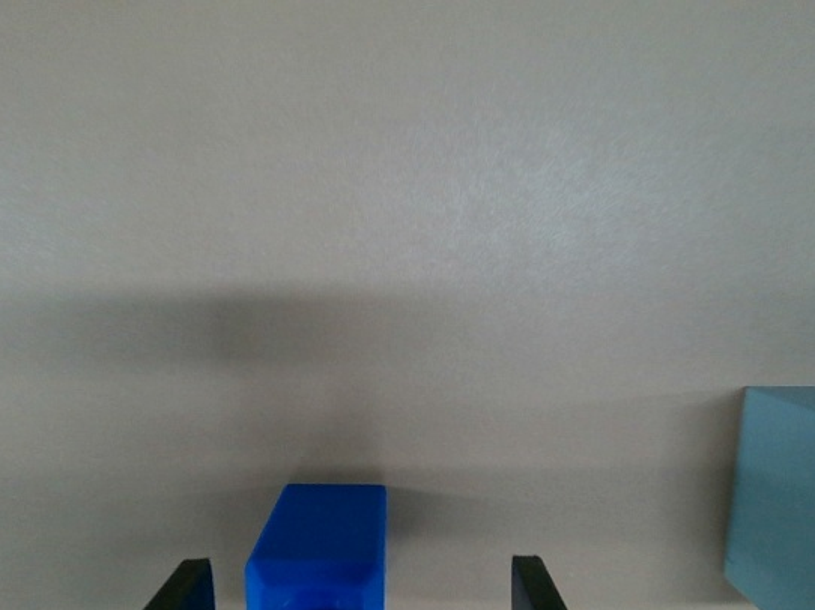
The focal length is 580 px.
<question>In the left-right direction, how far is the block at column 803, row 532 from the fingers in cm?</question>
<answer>15.6 to the right</answer>
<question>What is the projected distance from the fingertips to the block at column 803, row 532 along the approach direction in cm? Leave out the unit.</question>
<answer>5.5</answer>
